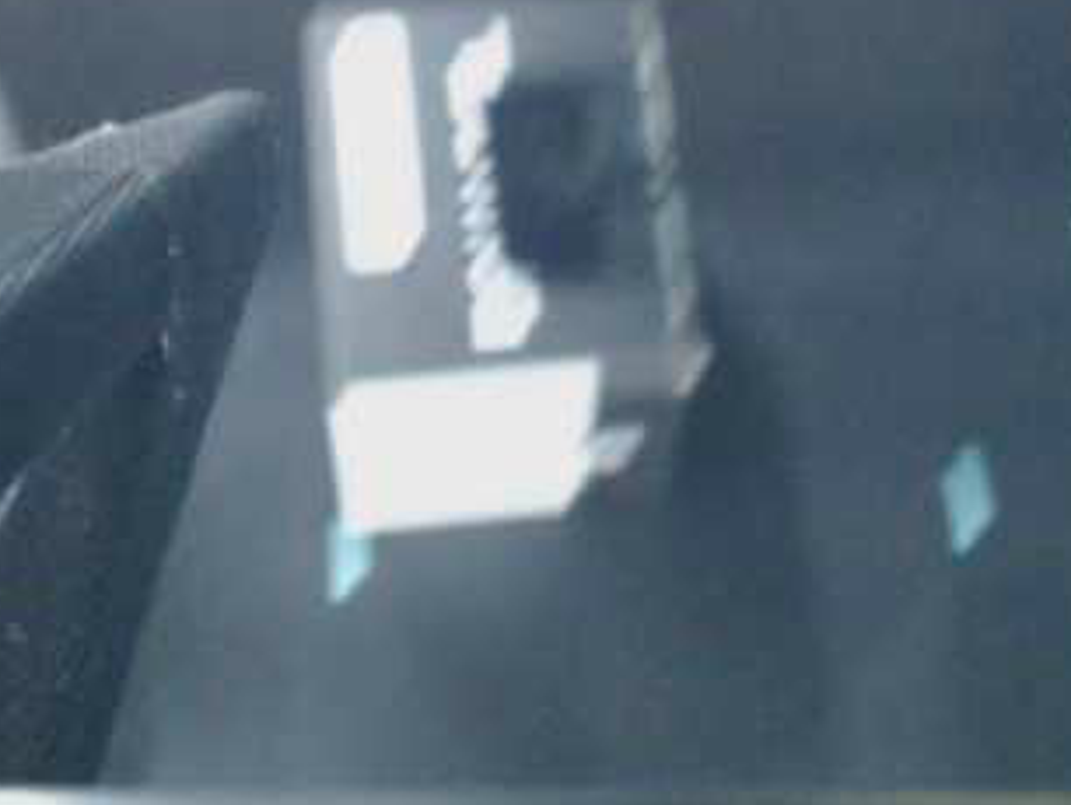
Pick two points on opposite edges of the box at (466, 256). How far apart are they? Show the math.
True size ≈ 5.1 cm
Endpoints: (315, 271), (687, 235)
Apparent size = √((687 − 315)² + (271 − 235)²) = 374 px
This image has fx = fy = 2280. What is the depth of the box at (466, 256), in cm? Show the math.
Distance from the camera = focal length × true size ÷ apparent size = 2280 × 5.1 ÷ 374 = 31.1 cm
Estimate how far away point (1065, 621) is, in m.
0.345
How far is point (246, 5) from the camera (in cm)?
38.8
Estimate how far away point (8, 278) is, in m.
0.107
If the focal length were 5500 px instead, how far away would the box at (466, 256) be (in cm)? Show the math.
Distance from the camera = focal length × true size ÷ apparent size = 5500 × 5.1 ÷ 374 = 75.0 cm
